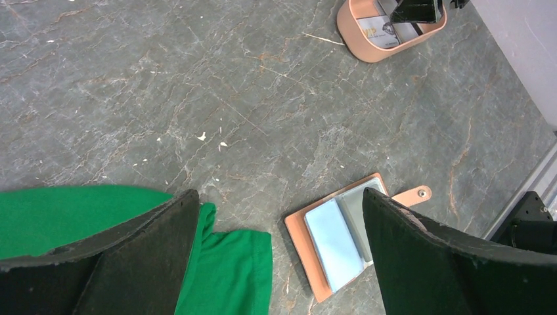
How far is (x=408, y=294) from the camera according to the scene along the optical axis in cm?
9.4

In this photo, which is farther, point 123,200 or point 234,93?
point 234,93

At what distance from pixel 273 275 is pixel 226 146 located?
157 mm

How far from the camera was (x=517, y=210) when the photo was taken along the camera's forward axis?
478 mm

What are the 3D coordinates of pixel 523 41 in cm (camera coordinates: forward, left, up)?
(56.5, -48.2, 23.5)

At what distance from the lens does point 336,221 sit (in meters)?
0.343

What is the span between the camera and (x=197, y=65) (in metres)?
0.339

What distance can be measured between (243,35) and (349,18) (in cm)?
14.9

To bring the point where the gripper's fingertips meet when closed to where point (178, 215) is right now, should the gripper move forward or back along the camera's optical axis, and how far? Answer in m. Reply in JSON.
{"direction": "back", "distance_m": 0.031}

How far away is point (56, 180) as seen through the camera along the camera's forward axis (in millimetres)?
268

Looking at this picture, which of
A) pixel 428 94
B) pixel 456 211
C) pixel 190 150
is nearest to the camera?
pixel 190 150

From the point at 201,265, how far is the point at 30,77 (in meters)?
0.253

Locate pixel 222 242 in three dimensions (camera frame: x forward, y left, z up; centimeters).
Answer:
(30.0, 6.4, -8.9)

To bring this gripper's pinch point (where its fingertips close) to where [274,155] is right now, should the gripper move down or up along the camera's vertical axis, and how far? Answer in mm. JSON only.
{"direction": "up", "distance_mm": 23}

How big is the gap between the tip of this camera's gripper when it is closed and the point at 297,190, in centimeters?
20.5

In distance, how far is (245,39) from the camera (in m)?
0.368

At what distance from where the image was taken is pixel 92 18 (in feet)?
1.011

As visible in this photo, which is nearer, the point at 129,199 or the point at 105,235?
the point at 105,235

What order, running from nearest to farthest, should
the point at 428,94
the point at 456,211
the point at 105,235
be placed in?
the point at 105,235
the point at 456,211
the point at 428,94

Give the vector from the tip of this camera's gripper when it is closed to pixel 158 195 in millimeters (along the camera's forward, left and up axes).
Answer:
(138, 124, -19)

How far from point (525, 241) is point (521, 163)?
0.162 meters

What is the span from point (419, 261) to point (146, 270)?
86mm

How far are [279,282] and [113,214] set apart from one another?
188 millimetres

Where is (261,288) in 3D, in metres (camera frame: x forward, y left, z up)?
(0.306, 0.023, -0.141)

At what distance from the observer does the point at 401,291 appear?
10.0 cm

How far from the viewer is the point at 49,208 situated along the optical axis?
25.3 centimetres

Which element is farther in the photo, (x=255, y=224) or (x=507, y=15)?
(x=507, y=15)
